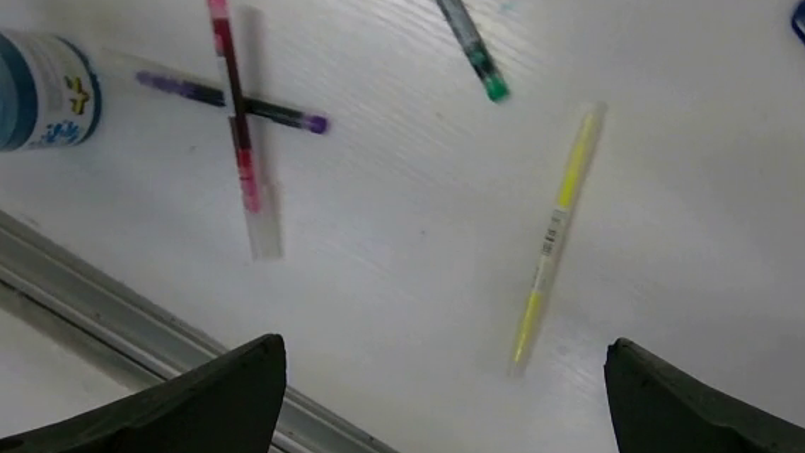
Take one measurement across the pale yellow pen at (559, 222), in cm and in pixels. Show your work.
True span ≈ 15.2 cm
Endpoints: (512, 374), (598, 103)
Span in pixels = √((598 − 512)² + (374 − 103)²) = 284 px
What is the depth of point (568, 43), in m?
0.261
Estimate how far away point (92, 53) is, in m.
0.316
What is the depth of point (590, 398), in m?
0.311
